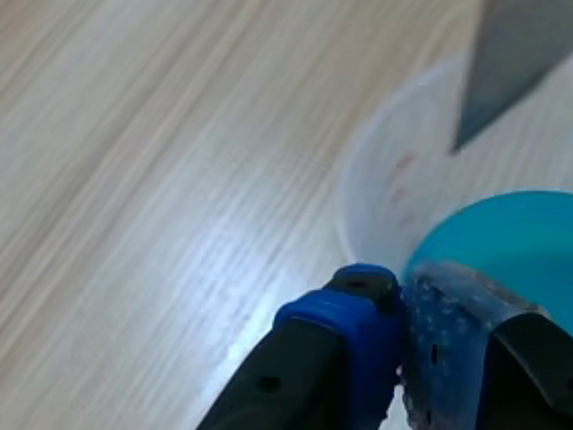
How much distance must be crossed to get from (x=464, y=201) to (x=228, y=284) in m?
0.09

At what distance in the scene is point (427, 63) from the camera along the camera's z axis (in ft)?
1.06

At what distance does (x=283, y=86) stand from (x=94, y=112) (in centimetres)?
8.2

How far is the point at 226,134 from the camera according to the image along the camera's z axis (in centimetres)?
32.5

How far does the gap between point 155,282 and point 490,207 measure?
12.2 centimetres

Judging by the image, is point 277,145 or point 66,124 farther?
point 66,124

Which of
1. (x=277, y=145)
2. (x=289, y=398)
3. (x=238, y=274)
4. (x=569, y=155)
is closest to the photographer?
(x=289, y=398)

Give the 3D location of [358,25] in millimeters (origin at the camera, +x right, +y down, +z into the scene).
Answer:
(31, -81, 346)

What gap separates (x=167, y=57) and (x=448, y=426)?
28.2 cm

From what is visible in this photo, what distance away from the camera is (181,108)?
0.34m

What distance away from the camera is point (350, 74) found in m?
0.33

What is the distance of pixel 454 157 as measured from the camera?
22.1 cm

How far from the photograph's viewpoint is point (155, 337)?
0.27 metres

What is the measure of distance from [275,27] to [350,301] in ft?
0.87

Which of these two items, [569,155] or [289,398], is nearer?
[289,398]

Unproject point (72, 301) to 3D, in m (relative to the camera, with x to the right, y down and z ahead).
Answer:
(-0.077, 0.031, 0.292)

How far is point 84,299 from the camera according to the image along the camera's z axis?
29.1cm

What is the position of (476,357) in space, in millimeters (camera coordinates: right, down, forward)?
(24, 18, 97)

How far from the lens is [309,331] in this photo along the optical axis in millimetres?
102

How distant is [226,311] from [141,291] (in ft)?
0.11

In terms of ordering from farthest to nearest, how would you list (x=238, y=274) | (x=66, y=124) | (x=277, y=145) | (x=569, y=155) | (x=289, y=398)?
(x=66, y=124) > (x=277, y=145) > (x=238, y=274) > (x=569, y=155) > (x=289, y=398)

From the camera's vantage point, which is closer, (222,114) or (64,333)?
(64,333)

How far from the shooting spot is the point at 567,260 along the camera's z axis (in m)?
0.23
